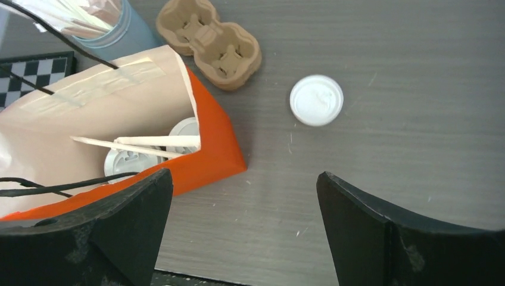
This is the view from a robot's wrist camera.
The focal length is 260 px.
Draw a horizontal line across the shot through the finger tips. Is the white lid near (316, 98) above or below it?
above
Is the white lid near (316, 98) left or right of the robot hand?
right
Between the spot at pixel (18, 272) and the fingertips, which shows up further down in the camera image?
the spot at pixel (18, 272)
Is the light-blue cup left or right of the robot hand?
left
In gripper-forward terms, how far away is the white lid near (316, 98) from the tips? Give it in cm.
approx. 28.2 centimeters
